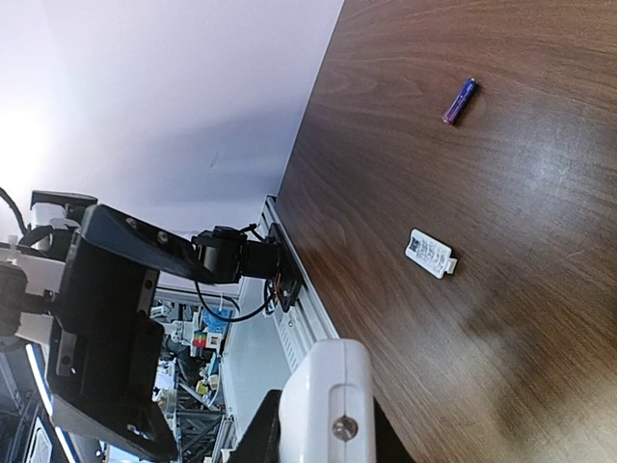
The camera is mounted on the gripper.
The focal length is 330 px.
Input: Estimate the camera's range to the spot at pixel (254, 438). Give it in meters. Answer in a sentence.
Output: The camera is separated from the spot at pixel (254, 438) by 0.065 meters.
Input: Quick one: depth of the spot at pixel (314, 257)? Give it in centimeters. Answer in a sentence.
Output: The z-distance from the camera to the spot at pixel (314, 257) is 45.4 centimeters.
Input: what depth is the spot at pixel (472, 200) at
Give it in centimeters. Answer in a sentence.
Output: Seen from the camera, the spot at pixel (472, 200) lies at a depth of 21.9 centimeters.
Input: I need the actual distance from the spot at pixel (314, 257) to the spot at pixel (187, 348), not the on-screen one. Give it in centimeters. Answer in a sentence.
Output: Measured point to point, the spot at pixel (314, 257) and the spot at pixel (187, 348) are 342.6 centimeters apart.
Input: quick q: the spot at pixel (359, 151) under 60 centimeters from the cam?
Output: yes
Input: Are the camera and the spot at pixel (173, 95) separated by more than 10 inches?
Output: yes
